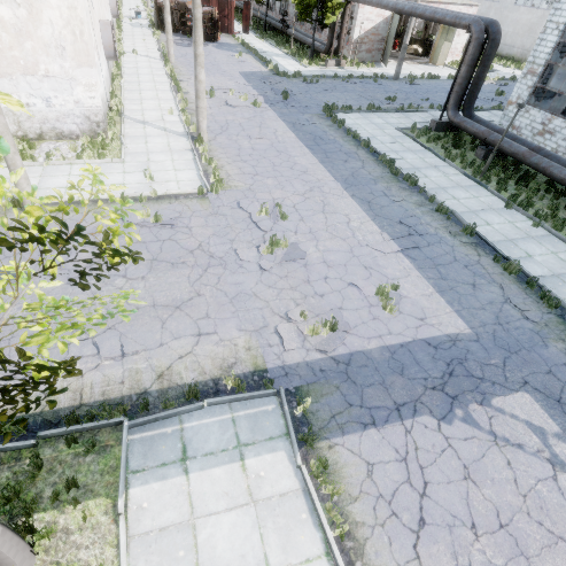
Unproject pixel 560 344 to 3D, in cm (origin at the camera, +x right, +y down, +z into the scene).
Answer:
(712, 161, 980)

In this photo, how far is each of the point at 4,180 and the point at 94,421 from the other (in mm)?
5234

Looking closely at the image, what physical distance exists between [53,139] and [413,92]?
25402mm

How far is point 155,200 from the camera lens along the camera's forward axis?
43.3ft

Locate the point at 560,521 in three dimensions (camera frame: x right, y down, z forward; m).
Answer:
(4.77, 4.12, 6.49)

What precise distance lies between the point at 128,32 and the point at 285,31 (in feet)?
54.8

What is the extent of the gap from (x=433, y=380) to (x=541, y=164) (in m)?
13.3

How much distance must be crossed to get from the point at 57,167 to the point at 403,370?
48.3ft

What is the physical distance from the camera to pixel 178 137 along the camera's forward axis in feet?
58.7

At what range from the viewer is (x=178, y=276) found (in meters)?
10.2

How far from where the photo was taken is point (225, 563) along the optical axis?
212 inches

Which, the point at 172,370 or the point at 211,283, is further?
the point at 211,283

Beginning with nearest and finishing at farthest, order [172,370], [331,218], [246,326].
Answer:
[172,370] → [246,326] → [331,218]

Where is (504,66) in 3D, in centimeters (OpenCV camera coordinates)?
(2355, -2314, 4103)

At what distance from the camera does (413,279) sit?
1123 centimetres

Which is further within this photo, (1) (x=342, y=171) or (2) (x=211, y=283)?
(1) (x=342, y=171)

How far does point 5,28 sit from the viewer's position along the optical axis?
13.4m

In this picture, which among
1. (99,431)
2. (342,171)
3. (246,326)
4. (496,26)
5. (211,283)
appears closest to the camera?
(99,431)

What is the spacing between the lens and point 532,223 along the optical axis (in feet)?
48.2

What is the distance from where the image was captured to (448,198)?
15.7 metres

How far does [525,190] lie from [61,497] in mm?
19404

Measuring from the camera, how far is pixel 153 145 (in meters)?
16.9

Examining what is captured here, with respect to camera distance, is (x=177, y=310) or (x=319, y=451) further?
(x=177, y=310)
